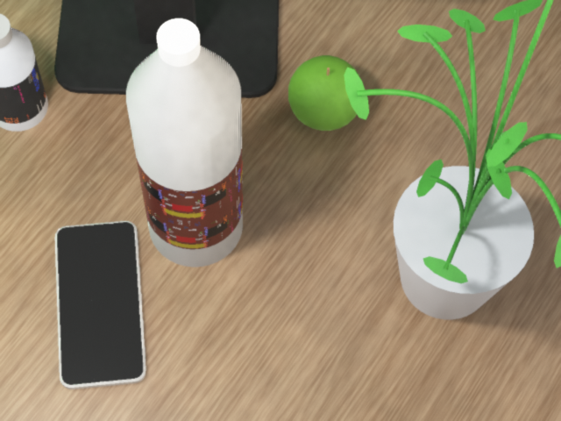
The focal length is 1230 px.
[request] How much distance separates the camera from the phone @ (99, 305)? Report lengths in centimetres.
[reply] Roughly 110.2 cm.
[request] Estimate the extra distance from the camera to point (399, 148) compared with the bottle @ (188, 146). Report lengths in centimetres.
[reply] Roughly 26.4 cm.
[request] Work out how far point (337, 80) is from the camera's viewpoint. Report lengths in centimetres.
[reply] Roughly 114.4 cm.
